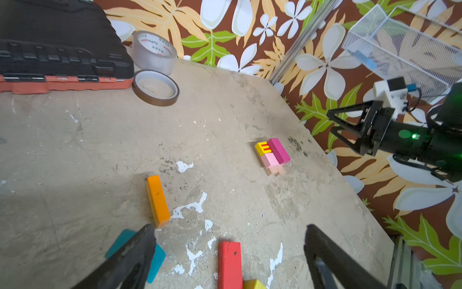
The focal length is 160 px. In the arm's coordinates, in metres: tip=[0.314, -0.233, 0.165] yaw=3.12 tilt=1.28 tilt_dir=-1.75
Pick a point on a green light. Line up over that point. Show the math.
Green light: pixel (414, 136)
Spot straight below the gripper: (167, 276)
Offset right in the picture ≈ 0.326 m
Offset up in the picture ≈ 0.171 m
Picture right, in the arm's axes = (cos(yaw), sin(yaw)) = (cos(3.12), sin(3.12)) = (-1.000, 0.022)
Picture up, in the arm's axes = (-sin(yaw), cos(yaw)) = (-0.022, -1.000)
Move = offset right · picture right + offset up · picture up = 0.326 · (-1.000, 0.022) + 0.171 · (-0.022, -1.000) = (-0.330, -0.164) m
Goal = tip + move = (0.314, -0.233) + (-0.330, -0.164) = (-0.016, -0.397) m
Distance to move = √((-0.330)² + (-0.164)²) = 0.369 m
Lined up before moving (within 0.02 m)? 0.369 ≥ 0.02, so no
